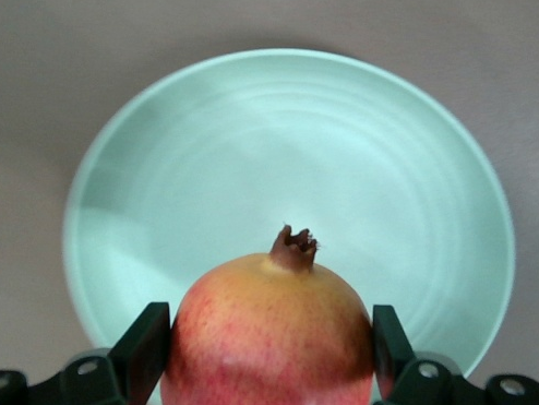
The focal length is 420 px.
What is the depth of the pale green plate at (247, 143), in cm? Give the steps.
Actual size ≈ 21.9 cm
Edge pixels: (72, 187), (511, 221)
Size in the image = √((511 - 72)² + (221 - 187)²) = 440 px
Distance = focal length × actual size / size in the image = 420 × 21.9 / 440 = 20.9 cm
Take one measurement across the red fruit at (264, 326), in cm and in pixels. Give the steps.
Actual size ≈ 6.6 cm
Edge pixels: (172, 326), (370, 326)
Size in the image = 370 - 172 = 198 px
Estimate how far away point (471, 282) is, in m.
0.228
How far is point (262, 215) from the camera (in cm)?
23.1
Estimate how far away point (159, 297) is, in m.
0.245
